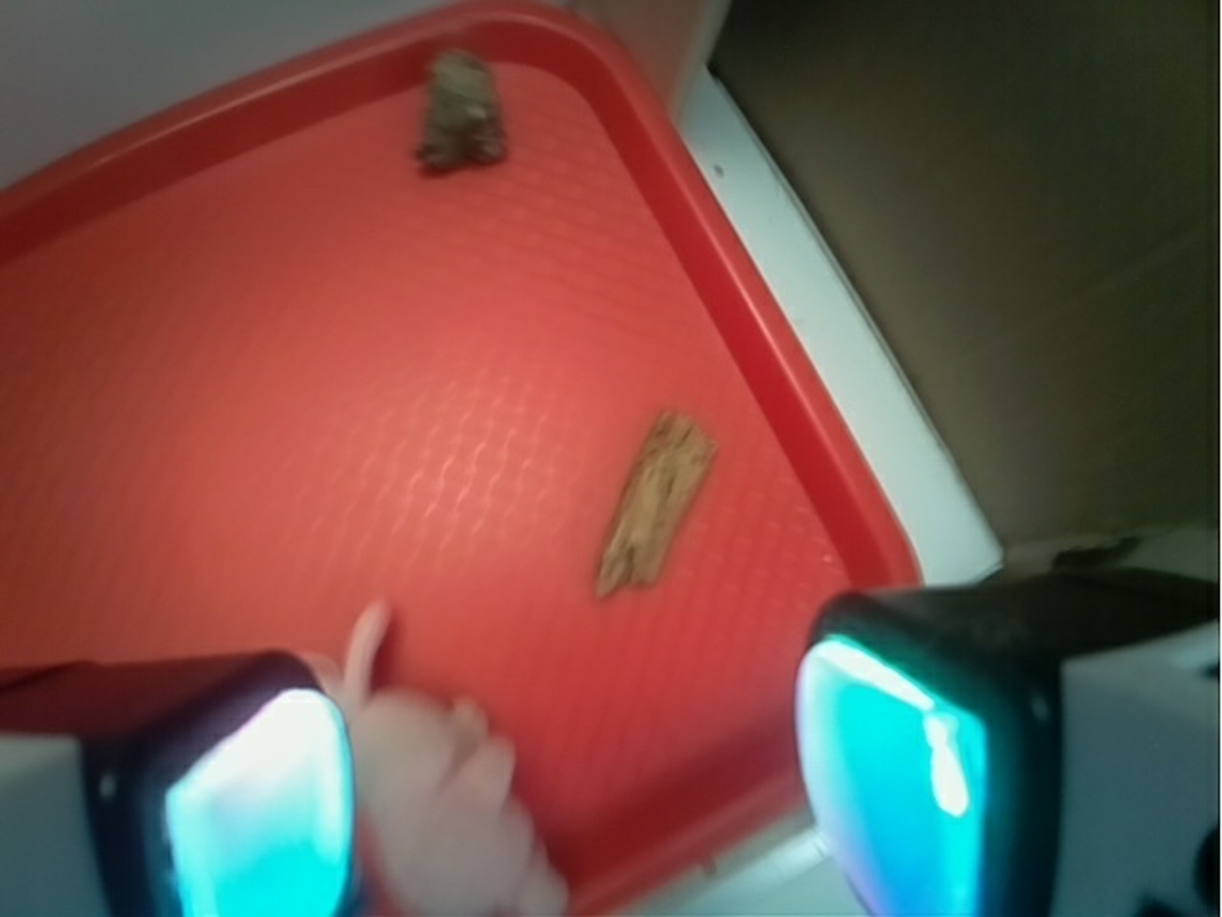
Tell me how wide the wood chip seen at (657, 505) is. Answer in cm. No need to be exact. ~2cm
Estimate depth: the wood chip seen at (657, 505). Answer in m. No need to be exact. ~0.22m
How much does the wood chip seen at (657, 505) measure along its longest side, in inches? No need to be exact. ~3in
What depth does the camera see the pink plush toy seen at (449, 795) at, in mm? ~179mm
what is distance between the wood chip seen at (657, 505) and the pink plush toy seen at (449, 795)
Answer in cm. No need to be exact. ~11cm
